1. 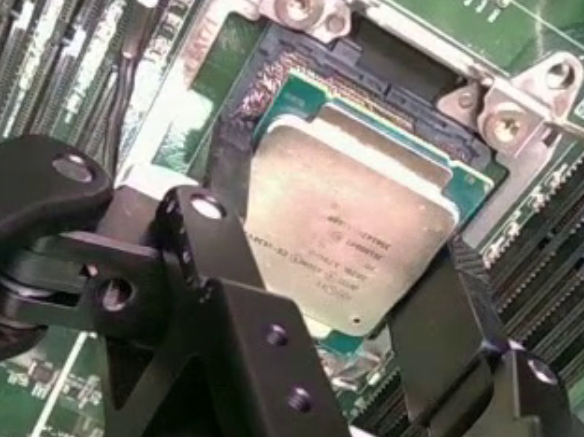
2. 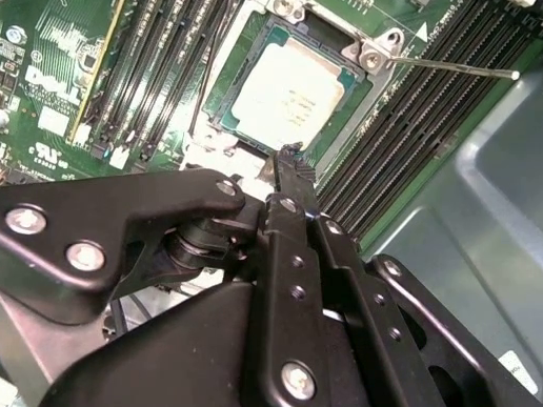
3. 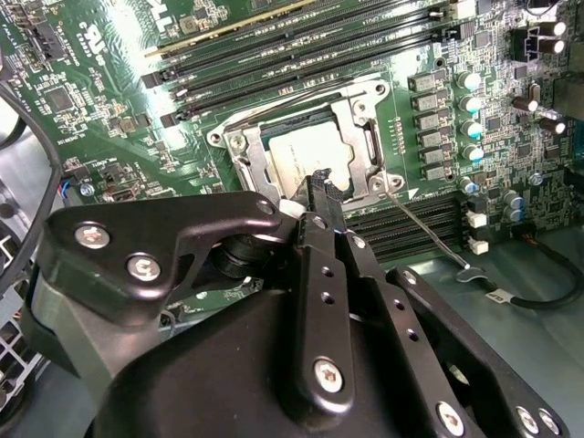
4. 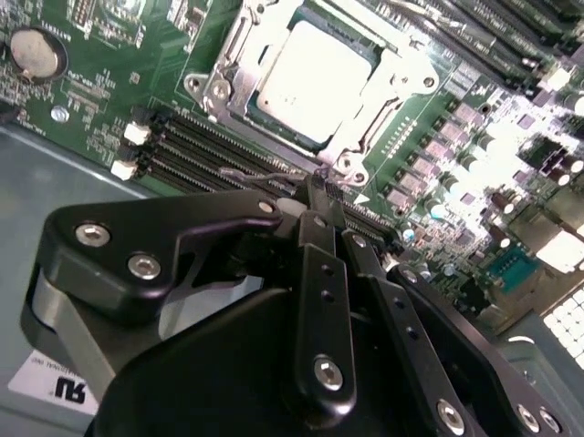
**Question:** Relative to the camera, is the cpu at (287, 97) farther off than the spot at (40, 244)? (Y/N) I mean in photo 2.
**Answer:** Y

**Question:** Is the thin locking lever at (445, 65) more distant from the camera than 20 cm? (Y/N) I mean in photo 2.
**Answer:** N

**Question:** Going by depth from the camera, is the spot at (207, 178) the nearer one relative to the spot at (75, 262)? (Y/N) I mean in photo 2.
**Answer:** N

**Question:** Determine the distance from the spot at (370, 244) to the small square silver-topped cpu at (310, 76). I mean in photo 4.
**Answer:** I'd say 8.0 cm.

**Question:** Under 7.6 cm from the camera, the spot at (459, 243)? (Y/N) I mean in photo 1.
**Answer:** N

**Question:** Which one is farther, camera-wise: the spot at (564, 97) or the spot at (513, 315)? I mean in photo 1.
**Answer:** The spot at (513, 315) lies farther out.

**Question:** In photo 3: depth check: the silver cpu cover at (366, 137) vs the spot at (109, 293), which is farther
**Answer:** The silver cpu cover at (366, 137) sits farther back.

